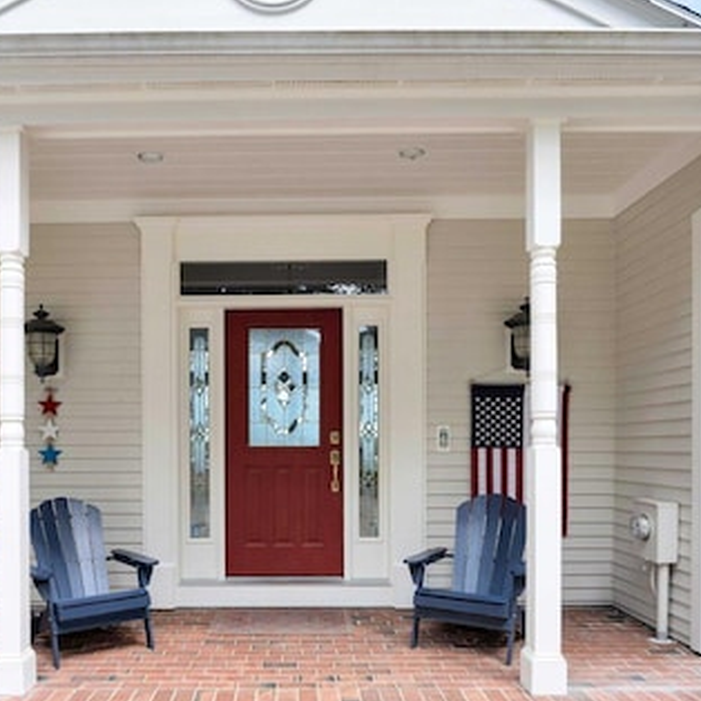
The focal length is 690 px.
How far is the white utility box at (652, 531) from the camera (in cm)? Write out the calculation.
Edges: (655, 499), (655, 564)
True size ≈ 34.5 cm
Size in pixels = 564 − 499 = 65 px
Distance from the camera = focal length × true size / size in pixels = 690 × 34.5 / 65 = 366.2 cm
